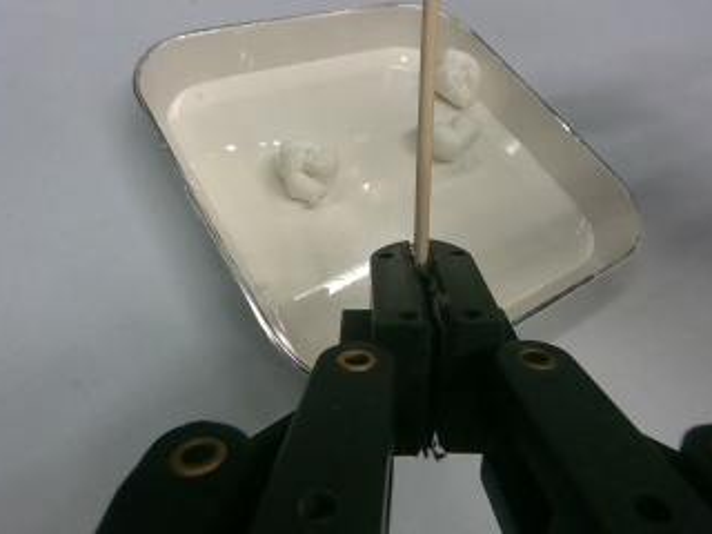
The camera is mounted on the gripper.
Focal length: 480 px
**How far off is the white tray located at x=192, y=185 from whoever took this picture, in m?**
0.147 m or so.

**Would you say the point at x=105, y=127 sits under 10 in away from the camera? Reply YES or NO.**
YES

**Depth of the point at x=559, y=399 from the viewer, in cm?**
Roughly 6.3 cm.

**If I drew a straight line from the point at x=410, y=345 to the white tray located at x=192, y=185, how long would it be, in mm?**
I'd say 97 mm.

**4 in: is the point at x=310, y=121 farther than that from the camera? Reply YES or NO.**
YES

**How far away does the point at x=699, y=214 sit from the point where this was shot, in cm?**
21.7 cm from the camera.

